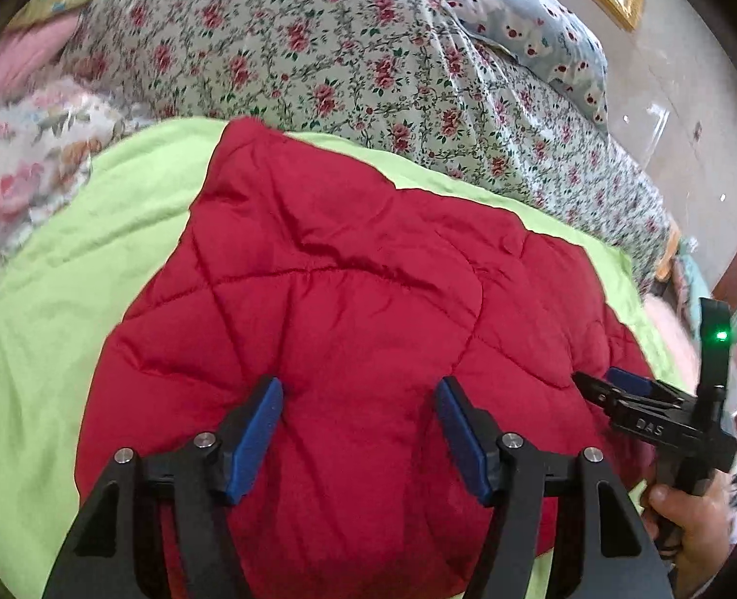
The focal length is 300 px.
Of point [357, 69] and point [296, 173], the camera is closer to point [296, 173].
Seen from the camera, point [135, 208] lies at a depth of 241 mm.
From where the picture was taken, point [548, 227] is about 561 mm away.
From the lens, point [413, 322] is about 144 mm away.
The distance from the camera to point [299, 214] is 160 mm.
